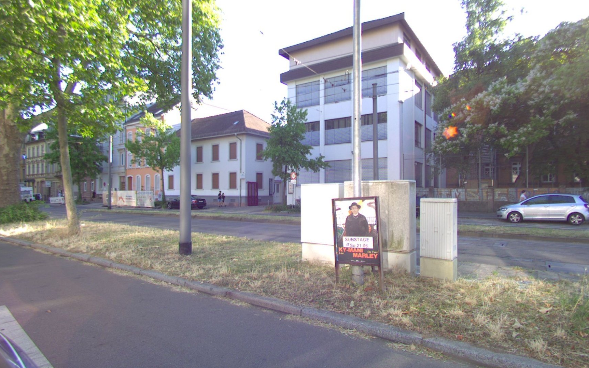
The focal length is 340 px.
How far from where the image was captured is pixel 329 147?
31168mm

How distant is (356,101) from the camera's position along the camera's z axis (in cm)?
473

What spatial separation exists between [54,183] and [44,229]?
6512 centimetres

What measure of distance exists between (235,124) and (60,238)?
31.5 meters

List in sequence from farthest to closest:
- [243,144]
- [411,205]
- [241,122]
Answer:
[241,122], [243,144], [411,205]

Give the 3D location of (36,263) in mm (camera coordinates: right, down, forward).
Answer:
(-5500, 1635, 7109)

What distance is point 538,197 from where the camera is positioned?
18418 millimetres

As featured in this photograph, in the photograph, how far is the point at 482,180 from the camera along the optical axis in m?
35.9

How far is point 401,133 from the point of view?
2798cm

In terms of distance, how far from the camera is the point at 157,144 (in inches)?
1547

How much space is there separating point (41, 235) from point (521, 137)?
24.7 metres

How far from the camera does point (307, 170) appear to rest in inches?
1064

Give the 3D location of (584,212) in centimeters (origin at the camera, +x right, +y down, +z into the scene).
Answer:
(1432, 139, 1718)

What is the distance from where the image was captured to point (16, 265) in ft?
22.5

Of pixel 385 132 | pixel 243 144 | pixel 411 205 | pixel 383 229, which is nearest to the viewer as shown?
pixel 383 229

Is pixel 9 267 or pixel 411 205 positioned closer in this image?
pixel 411 205

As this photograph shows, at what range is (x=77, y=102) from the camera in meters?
10.1

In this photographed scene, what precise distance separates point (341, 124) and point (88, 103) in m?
24.0

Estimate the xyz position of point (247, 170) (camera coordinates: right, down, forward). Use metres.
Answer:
(-5.15, -1.46, 37.16)

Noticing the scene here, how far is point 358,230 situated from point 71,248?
7293mm

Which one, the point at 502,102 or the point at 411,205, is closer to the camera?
the point at 411,205

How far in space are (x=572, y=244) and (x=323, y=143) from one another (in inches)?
885

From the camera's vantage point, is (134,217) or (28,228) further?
(134,217)
